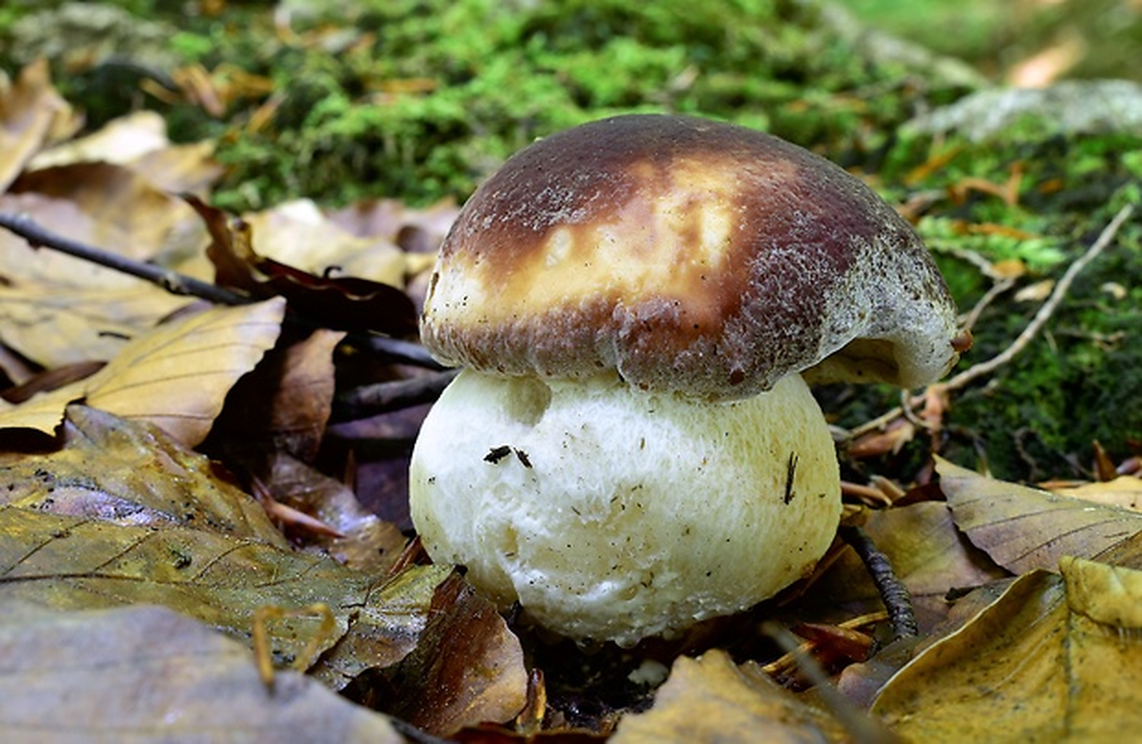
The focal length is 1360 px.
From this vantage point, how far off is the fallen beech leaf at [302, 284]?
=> 30.0 centimetres
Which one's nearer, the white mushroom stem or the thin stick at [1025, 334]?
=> The white mushroom stem
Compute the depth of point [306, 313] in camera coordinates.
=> 31.1 centimetres
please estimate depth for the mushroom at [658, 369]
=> 21.3 centimetres
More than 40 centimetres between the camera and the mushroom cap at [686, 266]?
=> Nope
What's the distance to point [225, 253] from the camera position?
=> 31.0 centimetres
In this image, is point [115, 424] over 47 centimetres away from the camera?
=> Nope
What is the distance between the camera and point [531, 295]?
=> 21.5 centimetres
